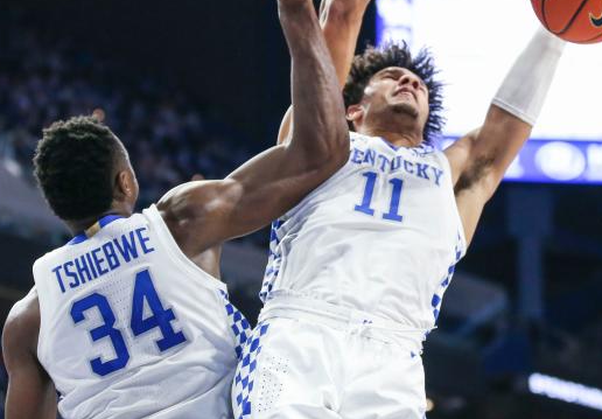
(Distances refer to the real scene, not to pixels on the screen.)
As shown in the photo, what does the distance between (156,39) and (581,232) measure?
7.24m

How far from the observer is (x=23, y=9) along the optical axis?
22.2 meters

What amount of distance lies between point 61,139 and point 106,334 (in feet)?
1.64

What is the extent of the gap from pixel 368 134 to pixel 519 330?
51.2 ft

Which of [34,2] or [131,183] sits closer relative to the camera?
[131,183]

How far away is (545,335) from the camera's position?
65.0 ft

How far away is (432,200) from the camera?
12.9ft

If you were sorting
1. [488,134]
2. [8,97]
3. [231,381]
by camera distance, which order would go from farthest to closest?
[8,97], [488,134], [231,381]

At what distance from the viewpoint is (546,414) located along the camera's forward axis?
21.6 m

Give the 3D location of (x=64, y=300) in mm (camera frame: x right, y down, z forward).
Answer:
(-562, 217, 3588)

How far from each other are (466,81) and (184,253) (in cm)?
1564

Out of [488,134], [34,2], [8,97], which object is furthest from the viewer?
[34,2]

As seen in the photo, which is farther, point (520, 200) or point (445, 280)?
point (520, 200)

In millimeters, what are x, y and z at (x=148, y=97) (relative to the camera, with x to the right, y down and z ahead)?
(-2162, -1591, 21404)

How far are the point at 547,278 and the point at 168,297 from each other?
827 inches

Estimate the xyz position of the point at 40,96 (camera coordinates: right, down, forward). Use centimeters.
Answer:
(-331, -144, 1918)

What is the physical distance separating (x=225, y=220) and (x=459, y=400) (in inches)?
672

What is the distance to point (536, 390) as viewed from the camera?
19.1 meters

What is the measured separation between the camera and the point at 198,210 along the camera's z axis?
3.56 meters

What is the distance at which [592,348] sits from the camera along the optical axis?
2072 cm

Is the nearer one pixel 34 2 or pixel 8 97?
pixel 8 97

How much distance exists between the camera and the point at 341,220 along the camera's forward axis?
381cm

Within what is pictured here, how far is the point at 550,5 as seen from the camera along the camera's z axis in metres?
4.43
